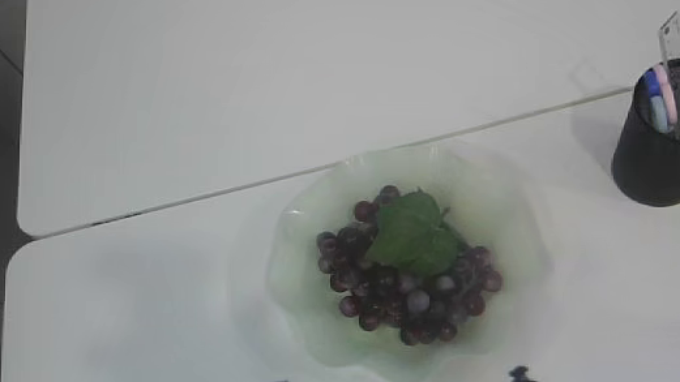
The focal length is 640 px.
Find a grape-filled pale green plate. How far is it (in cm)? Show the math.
Location: (479, 185)
Edge pixels: (359, 155), (453, 358)
Size in pixels = √((453 - 359)² + (358 - 155)²) = 224 px
Actual size ≈ 20.4 cm
Distance from the camera = focal length · actual size / size in pixels = 640 · 20.4 / 224 = 58.3 cm
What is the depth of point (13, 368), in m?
0.61
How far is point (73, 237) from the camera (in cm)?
66.3
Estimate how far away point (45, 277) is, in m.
0.65
